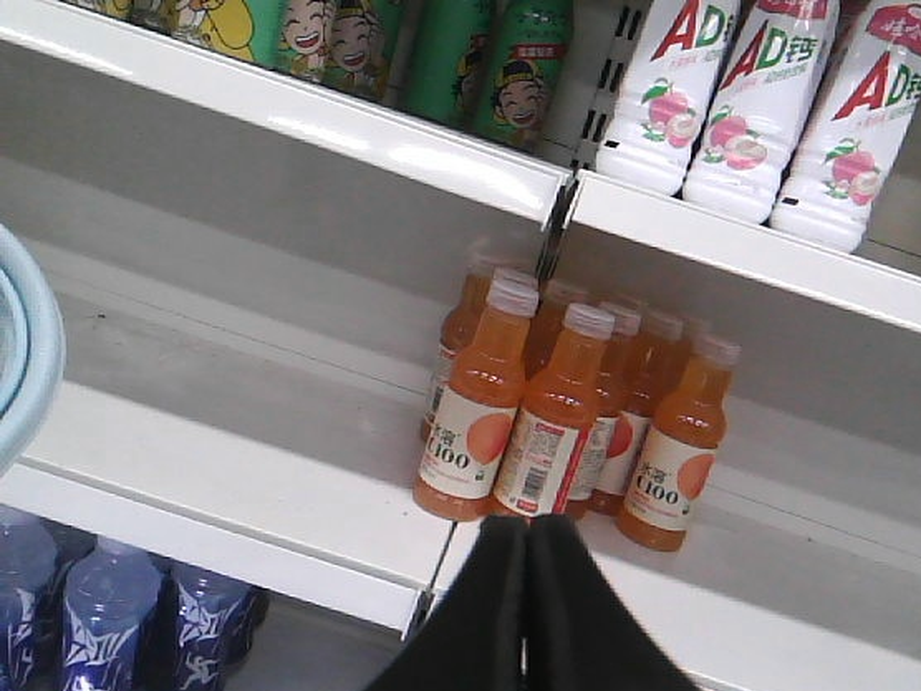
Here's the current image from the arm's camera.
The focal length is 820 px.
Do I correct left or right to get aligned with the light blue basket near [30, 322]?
Left
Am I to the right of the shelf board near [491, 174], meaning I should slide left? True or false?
True
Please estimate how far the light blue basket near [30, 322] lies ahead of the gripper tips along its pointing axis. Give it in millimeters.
137 millimeters
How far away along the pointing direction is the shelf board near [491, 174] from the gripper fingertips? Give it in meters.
0.391 meters
